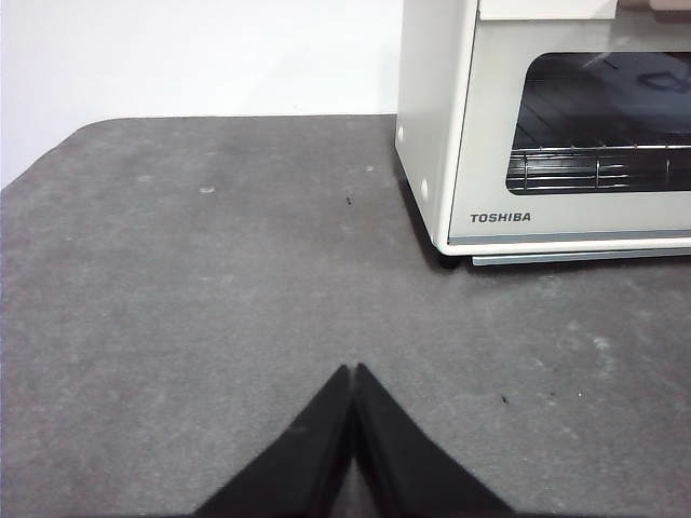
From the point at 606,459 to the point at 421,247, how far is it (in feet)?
0.677

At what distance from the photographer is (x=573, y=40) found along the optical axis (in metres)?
0.274

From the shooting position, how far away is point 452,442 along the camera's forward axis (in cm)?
25.0

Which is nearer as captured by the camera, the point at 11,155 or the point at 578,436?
the point at 578,436

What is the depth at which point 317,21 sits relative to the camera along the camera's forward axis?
0.618 metres

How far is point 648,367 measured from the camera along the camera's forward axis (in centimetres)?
29.4

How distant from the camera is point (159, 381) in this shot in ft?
0.933

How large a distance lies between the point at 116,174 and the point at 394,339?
382 mm

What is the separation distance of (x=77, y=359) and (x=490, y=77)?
297mm

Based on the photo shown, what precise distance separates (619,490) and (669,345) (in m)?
0.122

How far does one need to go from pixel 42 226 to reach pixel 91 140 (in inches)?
8.95

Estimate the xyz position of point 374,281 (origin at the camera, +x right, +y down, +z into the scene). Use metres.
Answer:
(0.015, 0.016, 0.365)

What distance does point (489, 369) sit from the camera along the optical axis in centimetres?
29.2

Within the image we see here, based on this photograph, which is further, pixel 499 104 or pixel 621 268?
pixel 621 268

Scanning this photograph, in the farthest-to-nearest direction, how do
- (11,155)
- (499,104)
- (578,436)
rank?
1. (11,155)
2. (499,104)
3. (578,436)

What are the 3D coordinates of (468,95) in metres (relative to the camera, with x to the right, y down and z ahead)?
(0.067, -0.096, 0.287)

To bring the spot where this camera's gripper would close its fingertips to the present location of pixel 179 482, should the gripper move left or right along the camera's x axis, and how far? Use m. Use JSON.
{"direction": "left", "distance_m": 0.083}

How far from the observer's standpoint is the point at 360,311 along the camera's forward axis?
336mm

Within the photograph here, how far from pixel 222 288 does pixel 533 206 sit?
22.6 centimetres

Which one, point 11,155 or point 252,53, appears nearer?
point 252,53

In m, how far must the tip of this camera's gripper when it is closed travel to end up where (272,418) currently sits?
0.156

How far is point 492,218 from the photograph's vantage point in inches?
13.30

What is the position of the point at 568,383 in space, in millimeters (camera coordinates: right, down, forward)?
(123, 72, 283)

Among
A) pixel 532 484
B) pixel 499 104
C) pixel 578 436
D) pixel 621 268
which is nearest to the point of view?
pixel 532 484

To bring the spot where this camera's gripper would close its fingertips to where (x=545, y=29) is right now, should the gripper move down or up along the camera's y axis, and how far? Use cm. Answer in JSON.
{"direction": "up", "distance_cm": 15.5}

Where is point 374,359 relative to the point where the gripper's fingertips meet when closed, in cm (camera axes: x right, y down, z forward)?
(1.1, 3.2, 17.5)

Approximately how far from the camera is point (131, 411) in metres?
0.266
